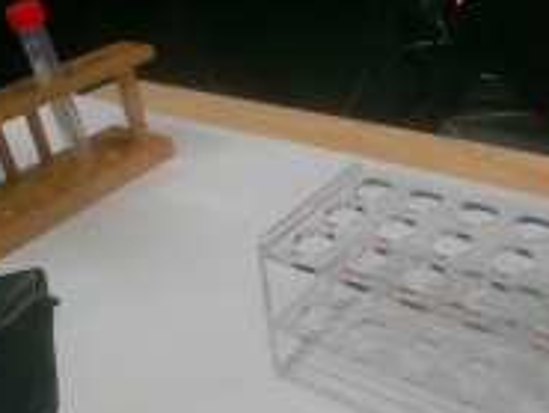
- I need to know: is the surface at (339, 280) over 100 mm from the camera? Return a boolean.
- true
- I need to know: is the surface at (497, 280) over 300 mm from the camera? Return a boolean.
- false
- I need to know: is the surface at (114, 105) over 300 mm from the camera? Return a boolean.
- true
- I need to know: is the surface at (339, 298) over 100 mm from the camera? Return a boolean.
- true
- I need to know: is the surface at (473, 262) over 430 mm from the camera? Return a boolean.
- false
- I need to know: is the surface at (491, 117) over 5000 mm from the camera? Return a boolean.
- false
